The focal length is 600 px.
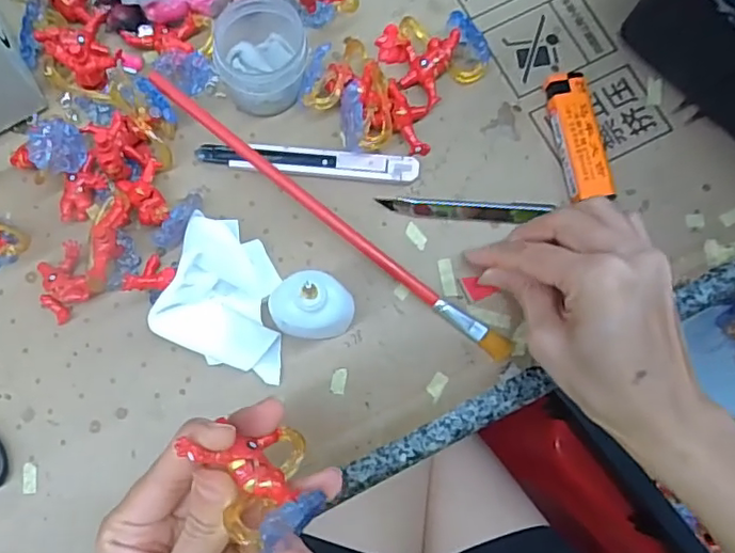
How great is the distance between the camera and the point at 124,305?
1.117ft

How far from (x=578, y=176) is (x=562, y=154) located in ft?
0.063

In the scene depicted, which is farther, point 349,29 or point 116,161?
point 349,29

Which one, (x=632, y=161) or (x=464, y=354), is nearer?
(x=464, y=354)

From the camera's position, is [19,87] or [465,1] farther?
[465,1]

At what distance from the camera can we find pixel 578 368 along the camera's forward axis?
30.0 centimetres

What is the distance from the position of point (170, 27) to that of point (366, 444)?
287 millimetres

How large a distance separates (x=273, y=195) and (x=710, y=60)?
0.852 feet

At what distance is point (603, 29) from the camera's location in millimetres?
413

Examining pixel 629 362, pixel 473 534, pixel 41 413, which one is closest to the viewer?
pixel 629 362

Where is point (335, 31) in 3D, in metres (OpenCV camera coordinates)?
(-0.023, -0.157, 0.397)

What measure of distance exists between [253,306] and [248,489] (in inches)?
5.83

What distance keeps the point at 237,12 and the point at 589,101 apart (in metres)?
0.216

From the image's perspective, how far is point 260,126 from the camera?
0.376 metres

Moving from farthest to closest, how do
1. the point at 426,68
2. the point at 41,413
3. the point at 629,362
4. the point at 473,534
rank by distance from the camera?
the point at 473,534 → the point at 426,68 → the point at 41,413 → the point at 629,362

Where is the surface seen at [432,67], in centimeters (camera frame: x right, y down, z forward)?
(3.7, -12.5, 38.0)

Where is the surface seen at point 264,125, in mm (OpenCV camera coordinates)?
(-66, -94, 376)

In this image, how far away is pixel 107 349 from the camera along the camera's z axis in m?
0.333

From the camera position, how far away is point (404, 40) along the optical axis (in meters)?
0.384

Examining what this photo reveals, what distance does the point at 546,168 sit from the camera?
15.15 inches

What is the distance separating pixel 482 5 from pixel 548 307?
209mm

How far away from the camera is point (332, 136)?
14.88 inches

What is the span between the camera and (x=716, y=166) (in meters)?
0.394
